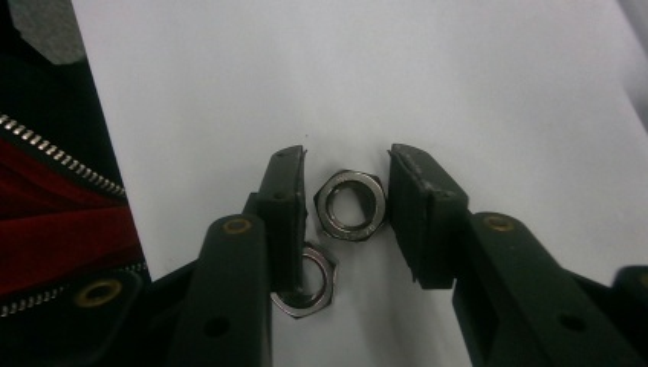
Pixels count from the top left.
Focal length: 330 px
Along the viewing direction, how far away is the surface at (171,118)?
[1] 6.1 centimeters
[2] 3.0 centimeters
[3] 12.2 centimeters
3
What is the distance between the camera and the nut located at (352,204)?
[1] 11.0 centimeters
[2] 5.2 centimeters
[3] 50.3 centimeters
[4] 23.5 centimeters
1
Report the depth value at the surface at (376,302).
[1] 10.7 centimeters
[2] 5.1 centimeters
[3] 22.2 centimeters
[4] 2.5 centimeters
1
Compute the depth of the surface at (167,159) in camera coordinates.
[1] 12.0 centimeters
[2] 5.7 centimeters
1
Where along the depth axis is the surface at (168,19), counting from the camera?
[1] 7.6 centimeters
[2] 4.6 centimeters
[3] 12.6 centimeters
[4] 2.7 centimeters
3
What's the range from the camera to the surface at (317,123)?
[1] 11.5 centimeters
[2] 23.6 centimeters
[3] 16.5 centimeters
1
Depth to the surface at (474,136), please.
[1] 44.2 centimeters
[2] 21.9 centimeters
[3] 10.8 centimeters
3
